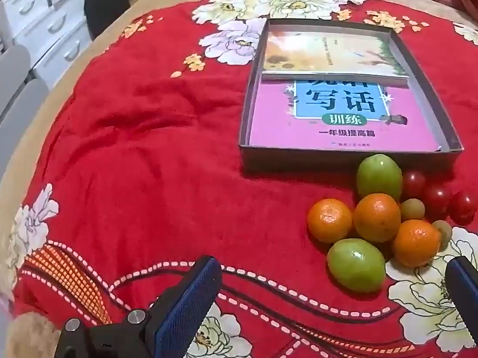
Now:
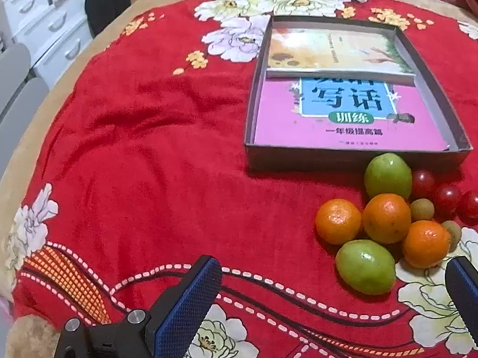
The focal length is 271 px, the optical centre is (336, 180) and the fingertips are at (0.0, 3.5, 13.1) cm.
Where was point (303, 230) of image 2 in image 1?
[296, 229]
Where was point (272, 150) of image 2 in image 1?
[266, 151]
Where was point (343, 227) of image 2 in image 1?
[334, 225]
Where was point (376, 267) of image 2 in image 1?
[366, 265]
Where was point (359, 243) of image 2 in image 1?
[350, 241]
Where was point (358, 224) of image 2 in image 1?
[349, 223]
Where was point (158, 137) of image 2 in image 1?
[156, 138]
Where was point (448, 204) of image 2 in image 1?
[439, 204]
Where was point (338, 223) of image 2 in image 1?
[329, 222]
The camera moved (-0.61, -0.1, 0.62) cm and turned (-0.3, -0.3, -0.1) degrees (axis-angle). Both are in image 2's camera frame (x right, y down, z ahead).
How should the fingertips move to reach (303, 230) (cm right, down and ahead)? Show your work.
In image 1: (296, 229)
Lens distortion: small
Corrected for the turn = (296, 229) rotated by (0.3, 0.3, 0.1) degrees = (297, 227)
Parallax in x = 297 − 303 = -6 px, too small to triangulate
Depth ≈ 22.4 cm
Right of the camera = (x − centre x) × depth ÷ focal length = (303 − 336) × 22.4 ÷ 271 = -2.7 cm
Down from the camera = (y − centre y) × depth ÷ focal length = (230 − 180) × 22.4 ÷ 271 = 4.1 cm
From the fingertips = (right, down, depth) − fingertips = (-2.7, 4.1, 22.4) − (0.0, 3.5, 13.1) = (-2.7, 0.6, 9.3) cm
If I closed now, would that point be between the fingertips? no
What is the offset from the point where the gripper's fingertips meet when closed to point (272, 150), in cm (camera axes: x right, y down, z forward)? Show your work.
In image 1: (266, 151)
Lens distortion: small
Corrected for the turn = (266, 151) rotated by (0.3, 0.3, 0.1) degrees = (268, 149)
Parallax in x = 268 − 272 = -4 px, too small to triangulate
Depth ≈ 22.6 cm
Right of the camera ≈ -5.5 cm
Down from the camera ≈ -2.6 cm
From the fingertips = (right, down, depth) − fingertips = (-5.5, -2.6, 22.6) − (0.0, 3.5, 13.1) = (-5.5, -6.1, 9.5) cm
If I closed now, would that point be between the fingertips? no
